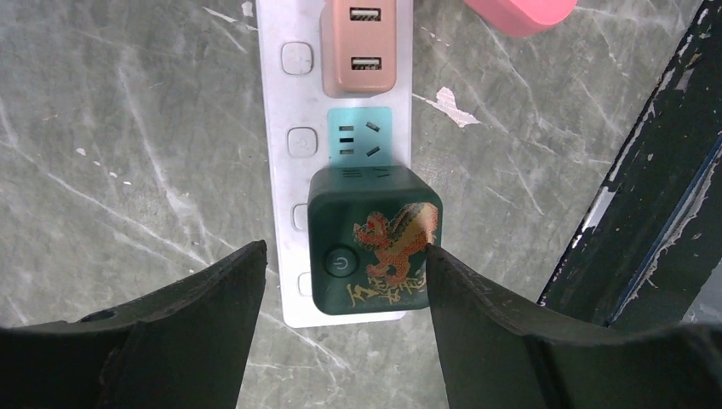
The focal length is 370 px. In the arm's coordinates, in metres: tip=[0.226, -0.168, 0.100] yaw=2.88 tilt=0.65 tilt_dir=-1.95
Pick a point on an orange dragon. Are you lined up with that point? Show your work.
Orange dragon: pixel (397, 239)
Where the gripper would land if lowered vertically: (344, 249)
Offset right in the image ≈ 0.022 m
Offset up in the image ≈ 0.004 m
Image right, in the arm's axes = (cos(yaw), sin(yaw)) = (cos(2.88), sin(2.88)) = (-0.966, 0.259)
Image up, in the arm's axes = (-sin(yaw), cos(yaw)) = (-0.259, -0.966)
Move = offset right × image right + offset up × image up = 0.022 × (-0.966, 0.259) + 0.004 × (-0.259, -0.966) = (-0.022, 0.002) m
New position = tip + move = (0.226, -0.168) + (-0.022, 0.002) = (0.204, -0.166) m
Length of the move = √((-0.022)² + 0.002²) = 0.022 m
Lined up (within 0.02 m)? 0.022 ≥ 0.02, so no
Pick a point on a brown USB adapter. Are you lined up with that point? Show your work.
Brown USB adapter: pixel (357, 20)
Where the gripper would land if lowered vertically: (344, 249)
Offset right in the image ≈ 0.006 m
Offset up in the image ≈ 0.087 m
Image right, in the arm's axes = (cos(yaw), sin(yaw)) = (cos(2.88), sin(2.88)) = (-0.966, 0.259)
Image up, in the arm's axes = (-sin(yaw), cos(yaw)) = (-0.259, -0.966)
Move = offset right × image right + offset up × image up = 0.006 × (-0.966, 0.259) + 0.087 × (-0.259, -0.966) = (-0.028, -0.082) m
New position = tip + move = (0.226, -0.168) + (-0.028, -0.082) = (0.198, -0.250) m
Length of the move = √((-0.028)² + (-0.082)²) = 0.087 m
Lined up (within 0.02 m)? 0.087 ≥ 0.02, so no
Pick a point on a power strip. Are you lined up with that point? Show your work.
Power strip: pixel (301, 110)
Where the gripper would land if lowered vertically: (344, 249)
Offset right in the image ≈ -0.020 m
Offset up in the image ≈ 0.055 m
Image right, in the arm's axes = (cos(yaw), sin(yaw)) = (cos(2.88), sin(2.88)) = (-0.966, 0.259)
Image up, in the arm's axes = (-sin(yaw), cos(yaw)) = (-0.259, -0.966)
Move = offset right × image right + offset up × image up = -0.020 × (-0.966, 0.259) + 0.055 × (-0.259, -0.966) = (0.005, -0.058) m
New position = tip + move = (0.226, -0.168) + (0.005, -0.058) = (0.231, -0.226) m
Length of the move = √(0.005² + (-0.058)²) = 0.058 m
Lined up (within 0.02 m)? 0.058 ≥ 0.02, so no
